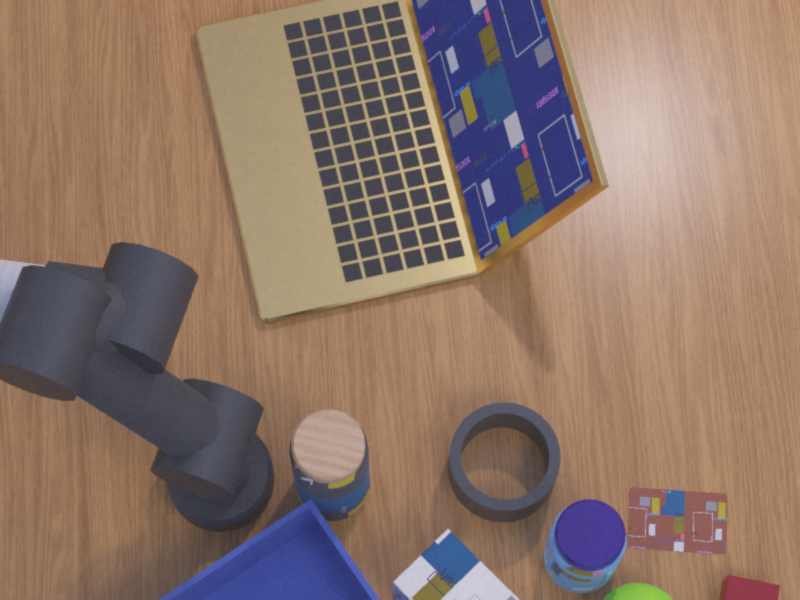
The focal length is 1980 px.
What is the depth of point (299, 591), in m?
1.708
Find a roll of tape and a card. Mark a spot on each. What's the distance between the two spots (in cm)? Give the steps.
Roll of tape: pixel (517, 422), depth ~ 173.3 cm
Card: pixel (677, 520), depth ~ 173.1 cm
Difference across the image ~ 16.3 cm
Depth difference = 173.3 - 173.1 = 0.2 cm
Distance = sqrt(difference across the image**2 + depth difference**2) = sqrt(16.3**2 + 0.2**2) = 16.3 cm
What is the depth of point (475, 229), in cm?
179.2
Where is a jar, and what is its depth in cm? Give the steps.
Pixel: (331, 463)
Opposite edges: (293, 472), (368, 457)
Size in the image = sqrt((368 - 293)**2 + (472 - 457)**2) = 76 px
Physical size ~ 6.3 cm
Depth = focal length * physical size / size in the image = 1980 * 6.3 / 76 = 164.1 cm
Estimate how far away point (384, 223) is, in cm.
180.5
